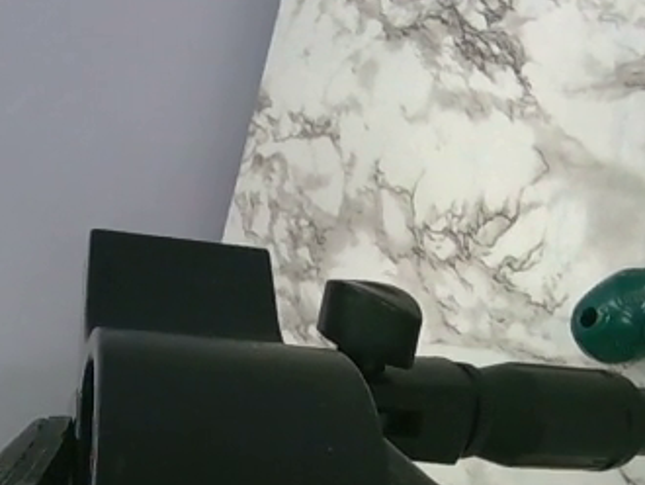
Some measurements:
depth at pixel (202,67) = 75 centimeters
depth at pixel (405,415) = 17 centimeters
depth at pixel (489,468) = 38 centimeters
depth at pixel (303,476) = 10 centimeters
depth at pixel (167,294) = 14 centimeters
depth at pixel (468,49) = 46 centimeters
